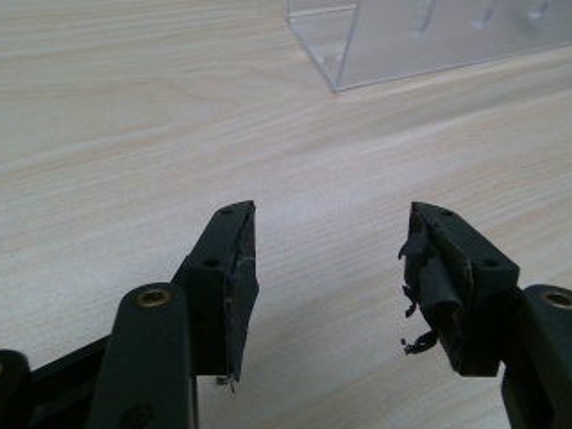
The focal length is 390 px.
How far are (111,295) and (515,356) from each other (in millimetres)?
114

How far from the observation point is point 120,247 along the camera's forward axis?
136mm

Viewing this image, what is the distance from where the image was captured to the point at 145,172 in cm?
15.3

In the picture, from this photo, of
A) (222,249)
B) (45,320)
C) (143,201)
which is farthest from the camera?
(143,201)

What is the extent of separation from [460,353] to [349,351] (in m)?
0.054

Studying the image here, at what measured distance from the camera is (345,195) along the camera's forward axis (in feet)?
0.517

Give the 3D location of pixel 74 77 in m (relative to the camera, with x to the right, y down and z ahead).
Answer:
(-0.094, -0.061, 0.176)

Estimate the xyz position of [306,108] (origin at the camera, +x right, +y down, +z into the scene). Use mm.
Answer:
(10, -50, 181)

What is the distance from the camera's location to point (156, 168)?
6.09 inches

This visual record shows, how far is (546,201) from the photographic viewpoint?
16.7 cm

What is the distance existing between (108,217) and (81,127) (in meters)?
0.046

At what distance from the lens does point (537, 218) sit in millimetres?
161

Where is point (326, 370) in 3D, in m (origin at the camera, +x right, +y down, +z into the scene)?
(0.013, 0.049, 0.121)

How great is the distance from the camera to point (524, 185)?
0.171m

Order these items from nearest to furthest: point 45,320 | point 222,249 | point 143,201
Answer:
point 222,249
point 45,320
point 143,201

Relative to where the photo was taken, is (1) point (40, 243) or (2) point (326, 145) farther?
(2) point (326, 145)

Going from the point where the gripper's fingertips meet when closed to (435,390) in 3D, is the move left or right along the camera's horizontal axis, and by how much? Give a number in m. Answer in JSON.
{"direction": "right", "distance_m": 0.034}

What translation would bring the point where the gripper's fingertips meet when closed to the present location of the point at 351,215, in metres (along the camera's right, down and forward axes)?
(0.012, -0.007, 0.040)

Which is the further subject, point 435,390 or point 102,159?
point 102,159

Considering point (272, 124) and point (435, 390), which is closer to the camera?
point (435, 390)

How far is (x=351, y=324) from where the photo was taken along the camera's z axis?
130 millimetres

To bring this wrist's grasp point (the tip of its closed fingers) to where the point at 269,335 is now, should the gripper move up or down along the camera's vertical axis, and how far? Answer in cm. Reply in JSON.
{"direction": "down", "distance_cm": 3.1}

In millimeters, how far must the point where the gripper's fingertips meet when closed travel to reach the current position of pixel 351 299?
32

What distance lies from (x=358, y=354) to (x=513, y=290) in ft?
0.216

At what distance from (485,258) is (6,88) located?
19.4cm

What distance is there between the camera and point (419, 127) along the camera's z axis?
0.183m

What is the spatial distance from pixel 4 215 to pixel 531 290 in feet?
0.522
